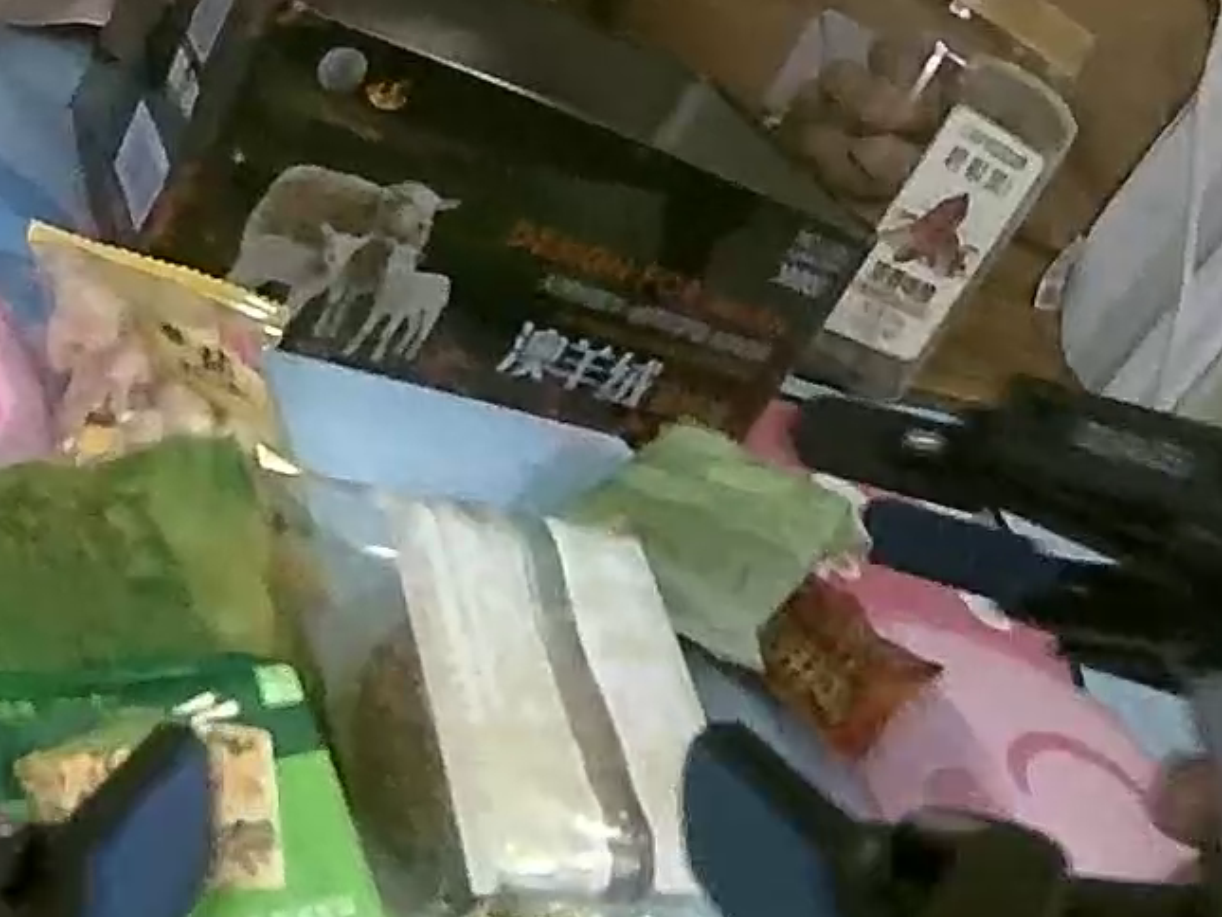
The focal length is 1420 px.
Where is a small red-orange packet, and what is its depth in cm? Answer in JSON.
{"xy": [842, 667], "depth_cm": 34.0}
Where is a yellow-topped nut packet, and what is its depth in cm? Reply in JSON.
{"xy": [158, 355], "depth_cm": 27.5}
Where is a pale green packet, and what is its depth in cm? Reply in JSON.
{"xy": [715, 533], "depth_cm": 31.9}
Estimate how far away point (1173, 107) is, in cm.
72.7
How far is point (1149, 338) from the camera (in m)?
0.769
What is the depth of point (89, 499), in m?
0.234
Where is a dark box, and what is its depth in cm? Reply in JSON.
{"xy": [449, 215], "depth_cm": 33.9}
